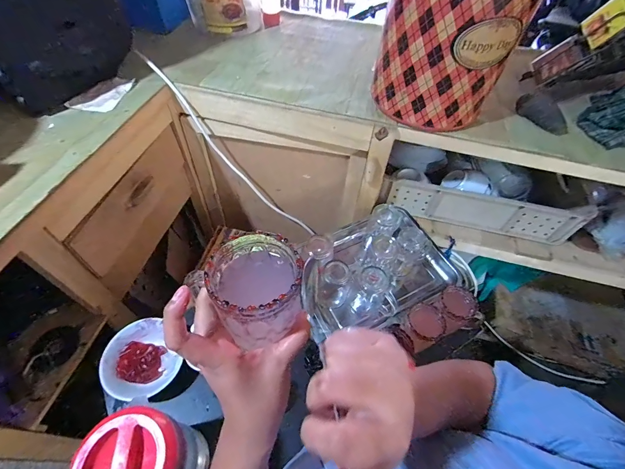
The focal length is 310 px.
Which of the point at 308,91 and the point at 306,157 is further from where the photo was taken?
the point at 306,157

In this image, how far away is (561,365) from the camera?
128.5 cm

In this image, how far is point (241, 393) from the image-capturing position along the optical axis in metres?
0.25

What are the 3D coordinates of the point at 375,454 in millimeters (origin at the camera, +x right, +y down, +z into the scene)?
(32, 112, 159)

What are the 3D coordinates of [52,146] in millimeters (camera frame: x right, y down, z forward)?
(-522, -176, 625)

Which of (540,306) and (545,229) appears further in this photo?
(540,306)

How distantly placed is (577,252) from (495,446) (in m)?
0.91

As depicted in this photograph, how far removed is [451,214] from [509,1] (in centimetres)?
56.2

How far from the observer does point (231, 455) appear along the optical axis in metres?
0.26

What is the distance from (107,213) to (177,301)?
58.1cm

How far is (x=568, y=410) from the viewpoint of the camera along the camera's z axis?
11.77 inches

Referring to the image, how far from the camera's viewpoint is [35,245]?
54.3 cm

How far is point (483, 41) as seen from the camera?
1.814 feet

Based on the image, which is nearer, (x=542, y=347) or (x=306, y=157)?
(x=306, y=157)

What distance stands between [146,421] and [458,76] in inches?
30.45

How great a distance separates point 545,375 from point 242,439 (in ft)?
4.93

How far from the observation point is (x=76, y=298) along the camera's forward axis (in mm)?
668

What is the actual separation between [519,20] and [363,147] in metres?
0.36

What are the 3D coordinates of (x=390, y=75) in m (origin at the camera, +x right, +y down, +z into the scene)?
(0.168, -0.342, 0.668)

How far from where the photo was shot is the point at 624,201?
0.92 metres

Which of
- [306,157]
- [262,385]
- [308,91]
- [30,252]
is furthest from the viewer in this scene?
[306,157]

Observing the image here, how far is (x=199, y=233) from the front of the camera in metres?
1.15

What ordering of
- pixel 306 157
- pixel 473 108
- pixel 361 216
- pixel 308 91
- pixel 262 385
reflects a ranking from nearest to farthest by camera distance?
pixel 262 385 < pixel 473 108 < pixel 308 91 < pixel 306 157 < pixel 361 216
